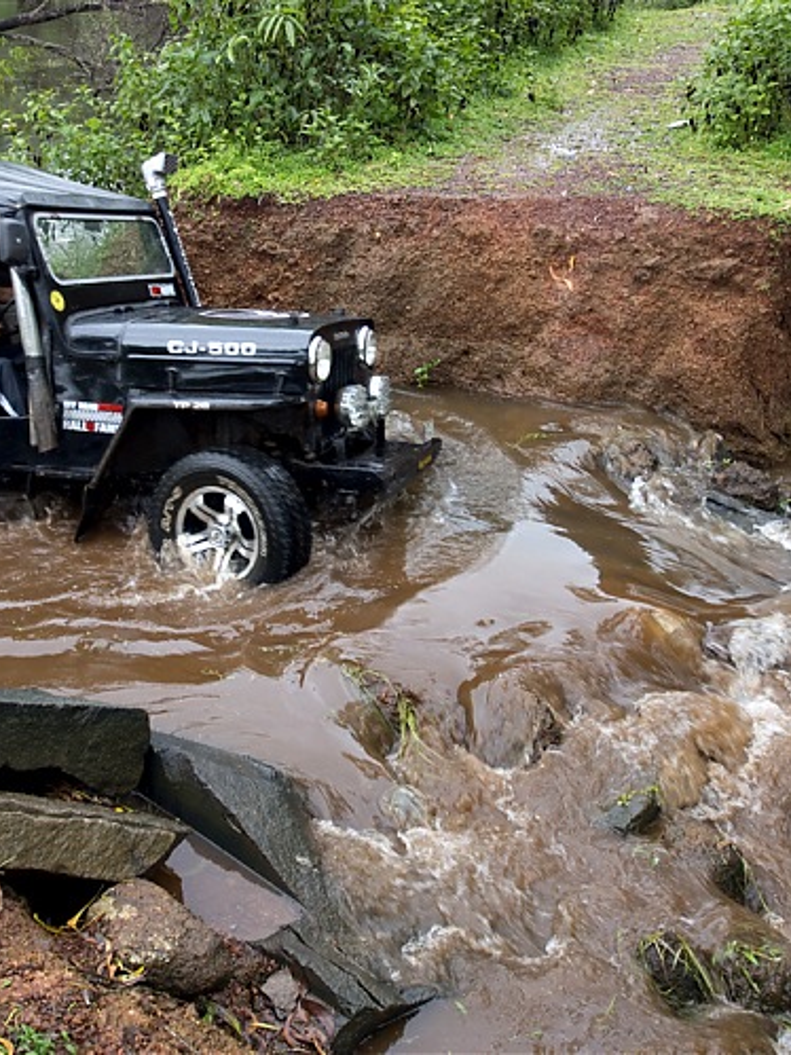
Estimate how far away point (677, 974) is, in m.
3.582
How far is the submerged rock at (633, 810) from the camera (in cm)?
425.8
